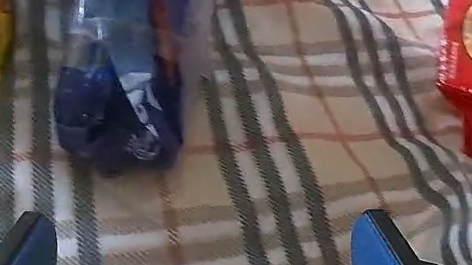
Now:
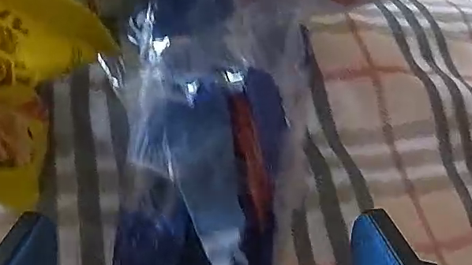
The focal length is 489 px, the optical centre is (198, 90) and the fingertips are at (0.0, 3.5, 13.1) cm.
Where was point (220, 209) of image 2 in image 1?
[137, 60]
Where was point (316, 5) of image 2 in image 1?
out of view
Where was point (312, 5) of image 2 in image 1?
out of view
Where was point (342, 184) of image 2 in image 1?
[252, 79]
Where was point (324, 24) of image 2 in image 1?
out of view
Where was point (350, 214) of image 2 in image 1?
[259, 102]
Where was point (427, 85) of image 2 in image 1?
[337, 14]
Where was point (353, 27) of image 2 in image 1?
out of view
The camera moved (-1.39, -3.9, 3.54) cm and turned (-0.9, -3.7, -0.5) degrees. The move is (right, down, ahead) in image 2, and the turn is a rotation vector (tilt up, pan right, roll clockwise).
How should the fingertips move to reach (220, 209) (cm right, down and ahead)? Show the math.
In image 1: (137, 60)
Lens distortion: small
Without the rotation = (137, 60) rotated by (0.9, 3.7, 0.5) degrees = (169, 52)
Shift in y = 52 − 209 = -157 px
Pixels from centre = 52 − 90 = -38 px
Depth = (focal length × move down − pixels from centre × move ahead) / shift = (489 × (-3.9) − (-38) × 3.54) / (-157) = (-1907.1 − (-134.52)) / (-157) = -1772.58 / (-157) = 11.3 cm
Right of the camera = (x − centre x) × depth / focal length = (220 − 198) × 11.3 / 489 = 0.5 cm
Down from the camera = (y − centre y) × depth / focal length = (209 − 90) × 11.3 / 489 = 2.7 cm
From the fingertips = (right, down, depth) − fingertips = (0.5, 2.7, 11.3) − (0.0, 3.5, 13.1) = (0.5, -0.8, -1.8) cm
Between the fingers? maybe
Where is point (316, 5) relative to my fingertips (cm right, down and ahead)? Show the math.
In image 1: out of view, so can't triangulate
Depth by eye ≈ 14.2 cm
Right of the camera = (x − centre x) × depth / focal length = (316 − 198) × 14.2 / 489 = 3.4 cm
Down from the camera = (y − centre y) × depth / focal length = (5 − 90) × 14.2 / 489 = -2.5 cm
From the fingertips = (right, down, depth) − fingertips = (3.4, -2.5, 14.2) − (0.0, 3.5, 13.1) = (3.4, -6.0, 1.1) cm
Between the fingers? no
